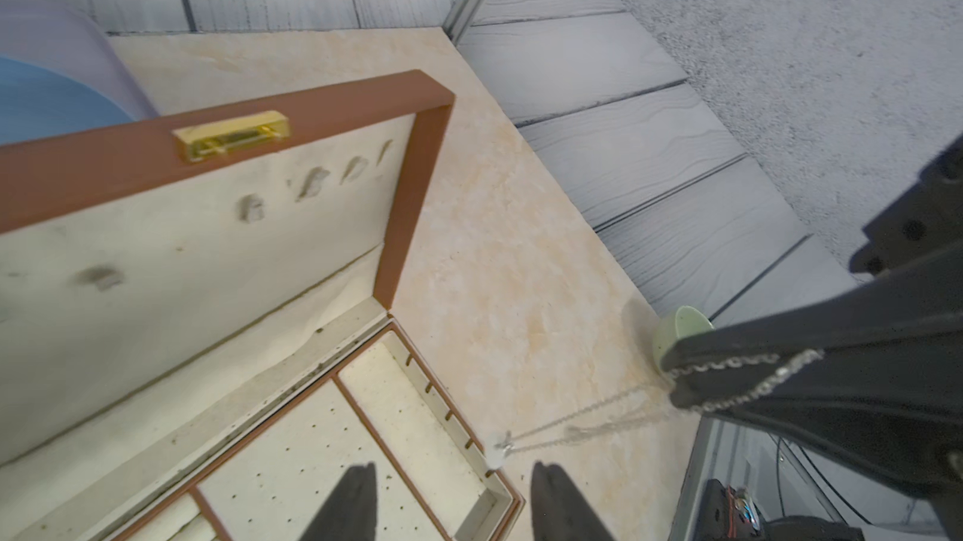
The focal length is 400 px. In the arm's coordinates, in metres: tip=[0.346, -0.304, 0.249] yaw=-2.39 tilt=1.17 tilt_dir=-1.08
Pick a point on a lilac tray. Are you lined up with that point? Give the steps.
Lilac tray: pixel (36, 33)
Where the gripper would land if lowered straight down: (280, 522)
Error right in the picture ≈ -0.245 m
Error up in the picture ≈ 0.302 m
Picture right, in the arm's axes = (cos(yaw), sin(yaw)) = (cos(-2.39), sin(-2.39)) = (-0.731, -0.683)
Picture up, in the arm's axes = (-sin(yaw), cos(yaw)) = (0.683, -0.731)
Move = error right × picture right + error up × picture up = -0.245 × (-0.731, -0.683) + 0.302 × (0.683, -0.731) = (0.385, -0.053) m
Target = tip + move = (0.346, -0.304) + (0.385, -0.053) = (0.731, -0.357) m
Distance to move = √(0.385² + (-0.053)²) = 0.389 m
Lined up (within 0.02 m)? 0.389 ≥ 0.02, so no
